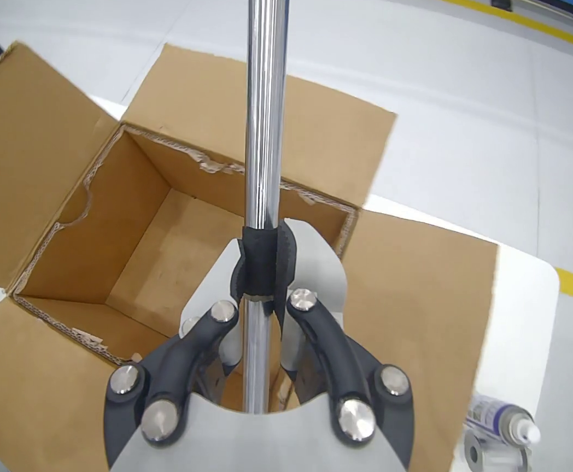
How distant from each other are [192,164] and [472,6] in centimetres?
219.3

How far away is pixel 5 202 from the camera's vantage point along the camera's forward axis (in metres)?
0.245

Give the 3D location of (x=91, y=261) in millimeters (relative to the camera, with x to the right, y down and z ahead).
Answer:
(-271, 39, 349)

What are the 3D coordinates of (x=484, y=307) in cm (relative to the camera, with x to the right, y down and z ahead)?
(16.5, 6.1, 22.6)

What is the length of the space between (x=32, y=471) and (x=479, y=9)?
2.516 metres

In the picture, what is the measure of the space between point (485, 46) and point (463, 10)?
1.050 feet

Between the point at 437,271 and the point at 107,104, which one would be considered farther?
the point at 107,104

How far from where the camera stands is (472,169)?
117.1 centimetres

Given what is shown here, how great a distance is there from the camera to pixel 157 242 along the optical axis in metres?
0.432

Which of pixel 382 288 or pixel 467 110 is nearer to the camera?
pixel 382 288

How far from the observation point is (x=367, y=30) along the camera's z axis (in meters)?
1.431

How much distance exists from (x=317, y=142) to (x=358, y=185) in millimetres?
68

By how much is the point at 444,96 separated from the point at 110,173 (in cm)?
153.5

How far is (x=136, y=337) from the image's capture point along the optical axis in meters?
0.324

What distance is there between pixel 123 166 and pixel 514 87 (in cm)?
185.7

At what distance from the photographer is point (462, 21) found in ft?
4.883

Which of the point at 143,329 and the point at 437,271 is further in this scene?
the point at 143,329

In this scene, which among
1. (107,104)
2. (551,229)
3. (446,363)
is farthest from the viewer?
(551,229)

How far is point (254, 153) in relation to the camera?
12.5 centimetres

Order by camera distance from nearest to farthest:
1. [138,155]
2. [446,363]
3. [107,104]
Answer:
[446,363], [138,155], [107,104]

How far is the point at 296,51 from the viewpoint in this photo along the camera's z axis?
1.366m

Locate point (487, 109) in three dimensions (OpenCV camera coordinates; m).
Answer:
(0.992, -0.615, 1.283)

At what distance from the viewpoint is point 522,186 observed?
1154 mm
